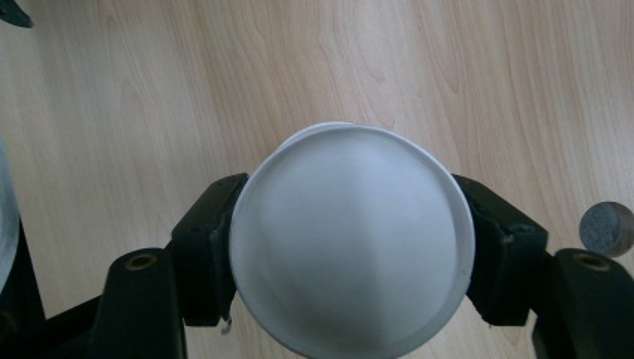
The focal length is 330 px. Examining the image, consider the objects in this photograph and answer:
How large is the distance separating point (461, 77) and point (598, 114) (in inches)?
4.85

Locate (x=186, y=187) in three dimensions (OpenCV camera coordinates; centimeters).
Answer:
(-11.7, 0.8, 29.2)

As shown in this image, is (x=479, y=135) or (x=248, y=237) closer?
(x=248, y=237)

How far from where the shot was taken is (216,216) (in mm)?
73

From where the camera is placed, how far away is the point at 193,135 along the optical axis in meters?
0.291

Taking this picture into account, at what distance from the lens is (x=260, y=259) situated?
7.5cm

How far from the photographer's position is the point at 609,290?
0.187 feet

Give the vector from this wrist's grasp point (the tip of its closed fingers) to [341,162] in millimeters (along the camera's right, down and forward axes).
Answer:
(-3, -10, -39)

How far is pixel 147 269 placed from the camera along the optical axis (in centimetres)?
6.3

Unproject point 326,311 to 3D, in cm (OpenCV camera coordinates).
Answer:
(0.2, 3.0, 7.5)

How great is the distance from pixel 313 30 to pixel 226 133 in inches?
4.70

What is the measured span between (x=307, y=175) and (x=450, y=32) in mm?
273

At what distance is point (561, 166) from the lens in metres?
0.282

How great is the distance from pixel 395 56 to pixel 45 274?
0.376m

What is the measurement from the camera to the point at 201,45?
289mm

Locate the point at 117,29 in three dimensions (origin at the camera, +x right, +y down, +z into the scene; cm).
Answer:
(-18.0, -13.6, 29.1)

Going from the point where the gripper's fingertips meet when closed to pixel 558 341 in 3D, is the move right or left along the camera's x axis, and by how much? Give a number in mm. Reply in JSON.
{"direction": "right", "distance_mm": 36}

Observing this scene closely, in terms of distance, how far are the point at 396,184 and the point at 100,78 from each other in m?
0.320

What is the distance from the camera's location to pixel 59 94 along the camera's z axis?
29.4 cm

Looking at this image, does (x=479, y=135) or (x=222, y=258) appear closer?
(x=222, y=258)

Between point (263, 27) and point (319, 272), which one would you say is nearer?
point (319, 272)

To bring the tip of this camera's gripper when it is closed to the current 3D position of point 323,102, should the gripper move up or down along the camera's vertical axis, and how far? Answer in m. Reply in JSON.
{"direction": "up", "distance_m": 0.074}

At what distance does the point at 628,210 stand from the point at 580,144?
2.78 inches

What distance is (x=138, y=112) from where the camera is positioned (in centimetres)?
29.2

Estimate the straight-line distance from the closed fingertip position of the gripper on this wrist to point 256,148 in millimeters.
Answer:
191
